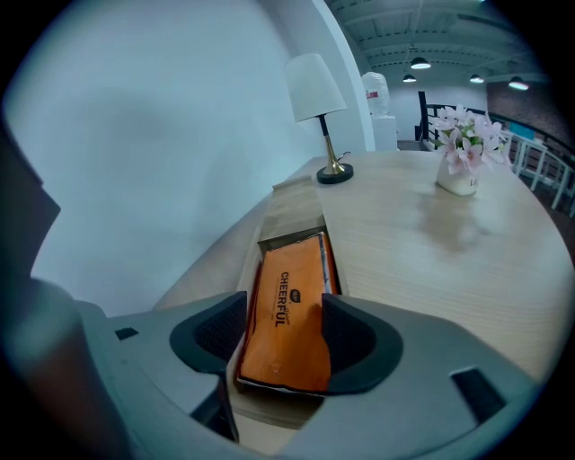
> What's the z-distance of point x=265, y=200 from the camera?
51.6 cm from the camera.
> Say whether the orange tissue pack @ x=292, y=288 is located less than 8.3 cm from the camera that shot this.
No.
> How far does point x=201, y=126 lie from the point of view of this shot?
I'd estimate 31.4 cm.
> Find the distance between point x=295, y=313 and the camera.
10.3 cm from the camera.
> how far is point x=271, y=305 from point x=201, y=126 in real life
That's roughly 48.6 cm.
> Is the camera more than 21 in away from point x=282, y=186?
No.
